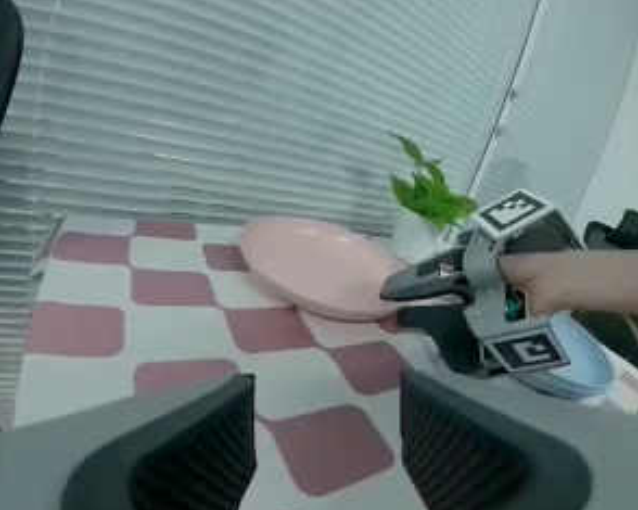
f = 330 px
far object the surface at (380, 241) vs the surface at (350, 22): The surface at (380, 241).
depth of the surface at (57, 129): 13.9 in.
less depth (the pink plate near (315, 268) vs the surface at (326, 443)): The surface at (326, 443).
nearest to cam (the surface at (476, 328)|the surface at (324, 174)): The surface at (476, 328).
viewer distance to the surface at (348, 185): 25.6 in.
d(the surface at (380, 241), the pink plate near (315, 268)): 9.2 in.
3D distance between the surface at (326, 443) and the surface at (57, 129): 19.1 in.
